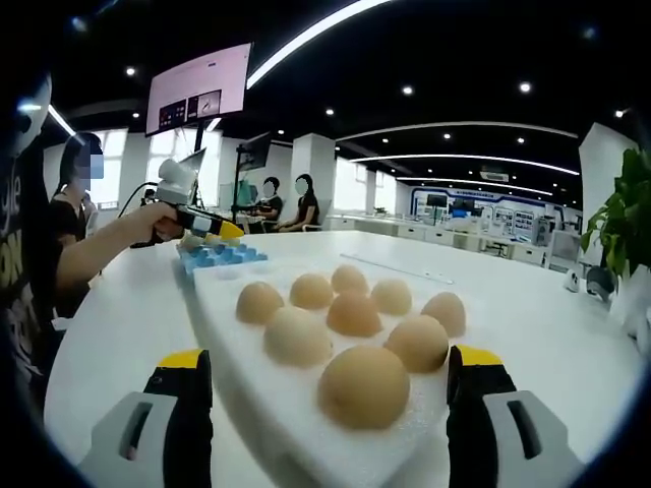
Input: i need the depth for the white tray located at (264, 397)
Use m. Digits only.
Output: 0.082
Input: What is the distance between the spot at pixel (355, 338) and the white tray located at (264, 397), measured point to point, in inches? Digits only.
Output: 2.9
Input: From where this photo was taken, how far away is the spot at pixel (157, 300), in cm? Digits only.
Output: 20.9
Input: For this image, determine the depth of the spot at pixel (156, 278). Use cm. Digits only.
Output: 28.0
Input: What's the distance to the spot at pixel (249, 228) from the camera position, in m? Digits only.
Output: 2.270
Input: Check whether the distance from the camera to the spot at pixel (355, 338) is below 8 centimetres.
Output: No.
